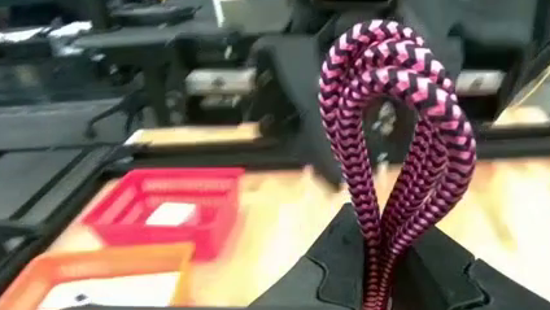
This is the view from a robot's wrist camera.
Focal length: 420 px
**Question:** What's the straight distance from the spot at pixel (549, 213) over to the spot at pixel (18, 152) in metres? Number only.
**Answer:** 3.217

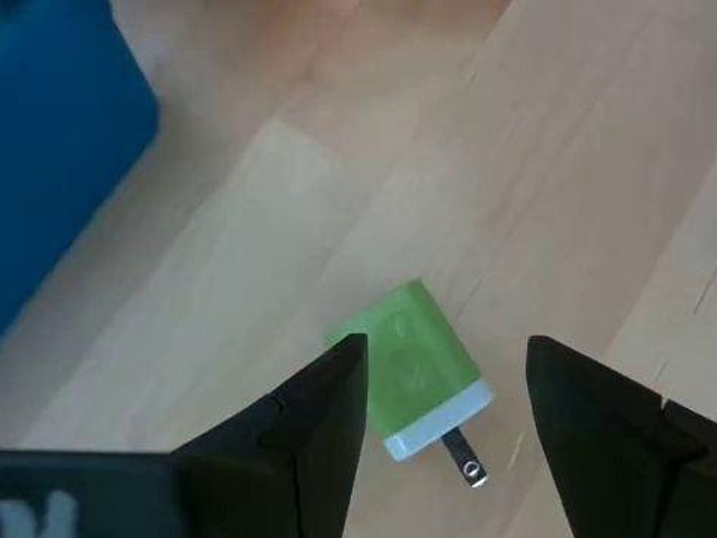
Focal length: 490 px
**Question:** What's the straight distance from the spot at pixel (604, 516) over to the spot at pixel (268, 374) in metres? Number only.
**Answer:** 0.110

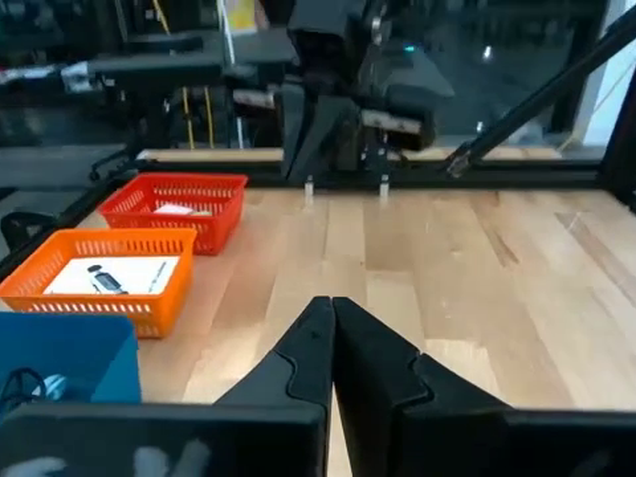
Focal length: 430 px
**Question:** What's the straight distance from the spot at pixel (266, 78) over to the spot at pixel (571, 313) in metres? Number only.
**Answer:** 0.343

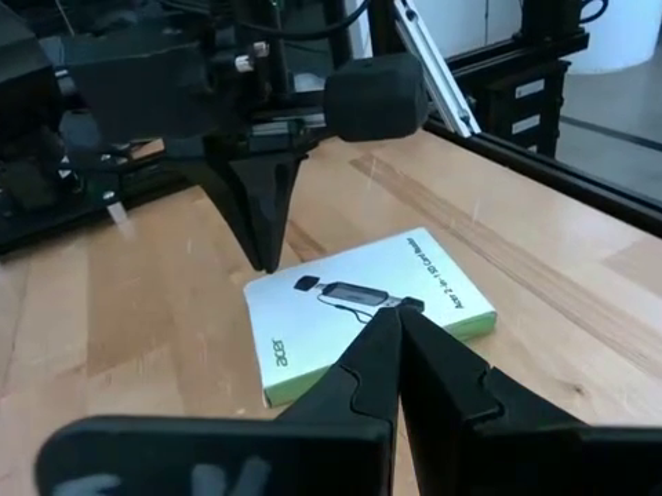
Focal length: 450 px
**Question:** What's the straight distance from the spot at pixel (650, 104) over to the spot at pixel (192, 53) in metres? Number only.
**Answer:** 2.610

